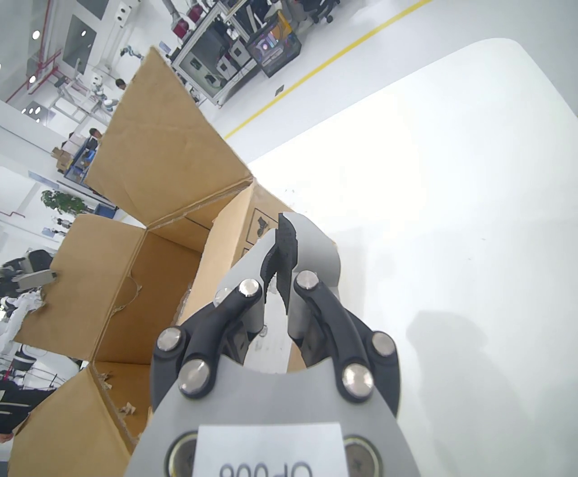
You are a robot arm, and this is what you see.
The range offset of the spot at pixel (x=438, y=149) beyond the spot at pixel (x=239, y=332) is 17.9 centimeters.
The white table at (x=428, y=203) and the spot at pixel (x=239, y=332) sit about 25.3 centimeters from each other.
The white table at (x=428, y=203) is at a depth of 24.0 centimeters.
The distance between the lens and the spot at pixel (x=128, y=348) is 35.0 centimeters.
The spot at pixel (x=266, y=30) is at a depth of 219.2 centimeters.
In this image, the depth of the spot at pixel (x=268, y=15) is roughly 223.5 centimeters.
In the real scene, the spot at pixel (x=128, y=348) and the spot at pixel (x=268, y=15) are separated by 320.5 centimeters, point to point.
